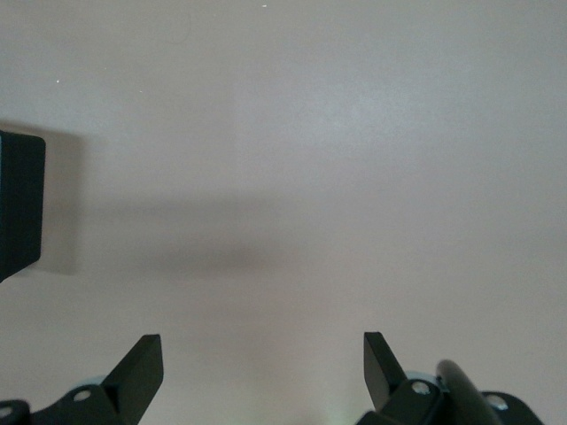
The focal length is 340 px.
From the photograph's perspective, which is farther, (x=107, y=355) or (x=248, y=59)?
(x=107, y=355)

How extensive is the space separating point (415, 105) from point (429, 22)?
0.417ft

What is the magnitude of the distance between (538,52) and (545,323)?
18.27 inches

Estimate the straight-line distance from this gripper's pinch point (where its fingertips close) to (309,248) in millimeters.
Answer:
440

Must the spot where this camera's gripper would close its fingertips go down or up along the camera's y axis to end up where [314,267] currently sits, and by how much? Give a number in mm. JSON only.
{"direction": "down", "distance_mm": 36}

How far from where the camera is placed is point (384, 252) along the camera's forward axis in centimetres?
59.8

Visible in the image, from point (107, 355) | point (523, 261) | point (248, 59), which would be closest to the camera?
point (248, 59)

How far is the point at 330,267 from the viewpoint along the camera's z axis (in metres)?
0.606

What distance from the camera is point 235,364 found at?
0.644 meters

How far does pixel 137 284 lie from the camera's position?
622 millimetres

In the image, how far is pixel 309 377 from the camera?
645mm

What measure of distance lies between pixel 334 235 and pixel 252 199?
15.3cm

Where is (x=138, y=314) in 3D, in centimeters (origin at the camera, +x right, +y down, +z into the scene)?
(-27.3, 18.7, 63.2)

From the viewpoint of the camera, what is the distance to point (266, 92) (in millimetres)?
557

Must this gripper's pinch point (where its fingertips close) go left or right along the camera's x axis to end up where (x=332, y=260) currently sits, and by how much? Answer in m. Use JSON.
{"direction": "right", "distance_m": 0.093}

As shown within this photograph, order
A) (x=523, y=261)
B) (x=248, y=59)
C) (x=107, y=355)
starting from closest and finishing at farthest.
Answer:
(x=248, y=59), (x=523, y=261), (x=107, y=355)

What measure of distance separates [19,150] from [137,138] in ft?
0.549

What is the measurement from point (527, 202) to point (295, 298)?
0.431 metres

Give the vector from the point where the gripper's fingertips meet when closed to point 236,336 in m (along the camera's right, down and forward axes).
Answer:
(-0.080, 0.167, 0.470)

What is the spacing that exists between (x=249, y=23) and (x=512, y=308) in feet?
2.185

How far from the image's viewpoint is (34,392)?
665 mm

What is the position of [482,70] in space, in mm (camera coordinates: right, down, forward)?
(314, -229, 542)

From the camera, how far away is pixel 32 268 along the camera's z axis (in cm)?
61.9

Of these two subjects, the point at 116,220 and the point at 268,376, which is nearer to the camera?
the point at 116,220

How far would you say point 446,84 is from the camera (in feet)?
1.796

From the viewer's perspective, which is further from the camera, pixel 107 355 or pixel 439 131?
pixel 107 355

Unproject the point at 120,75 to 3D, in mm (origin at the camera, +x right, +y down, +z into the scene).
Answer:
(-272, -227, 559)
